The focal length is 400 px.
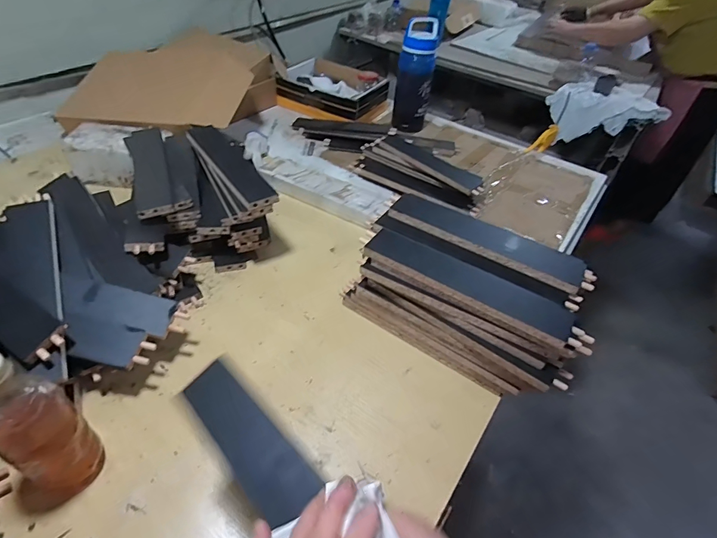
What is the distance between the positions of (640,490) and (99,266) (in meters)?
1.80

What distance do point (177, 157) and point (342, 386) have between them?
22.23 inches

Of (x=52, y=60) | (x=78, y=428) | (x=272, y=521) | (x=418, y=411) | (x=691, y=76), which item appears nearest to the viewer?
(x=272, y=521)

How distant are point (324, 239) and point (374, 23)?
159.5 cm

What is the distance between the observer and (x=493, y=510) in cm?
129.6

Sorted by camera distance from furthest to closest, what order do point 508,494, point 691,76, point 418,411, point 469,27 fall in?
point 469,27, point 691,76, point 508,494, point 418,411

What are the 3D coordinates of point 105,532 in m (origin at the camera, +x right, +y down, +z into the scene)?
(-0.280, 0.292, 0.437)

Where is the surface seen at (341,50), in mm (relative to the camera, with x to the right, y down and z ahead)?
(-84, -1092, 1986)

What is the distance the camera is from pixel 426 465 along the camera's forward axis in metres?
0.51

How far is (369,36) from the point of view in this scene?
1.92 m

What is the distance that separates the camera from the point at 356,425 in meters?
0.54

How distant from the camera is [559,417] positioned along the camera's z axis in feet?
5.06

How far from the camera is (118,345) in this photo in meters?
0.52

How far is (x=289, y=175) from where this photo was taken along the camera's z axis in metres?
0.91

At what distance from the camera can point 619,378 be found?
169.0cm

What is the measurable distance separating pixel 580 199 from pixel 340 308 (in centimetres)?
75.5

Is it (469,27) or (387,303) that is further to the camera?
(469,27)

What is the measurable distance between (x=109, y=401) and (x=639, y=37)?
90.46 inches

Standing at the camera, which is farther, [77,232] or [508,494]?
[508,494]

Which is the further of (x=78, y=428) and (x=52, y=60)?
(x=52, y=60)

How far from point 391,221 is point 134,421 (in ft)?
1.49

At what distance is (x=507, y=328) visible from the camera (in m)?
0.52

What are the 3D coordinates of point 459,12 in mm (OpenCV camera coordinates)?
(478, -1217, 1894)
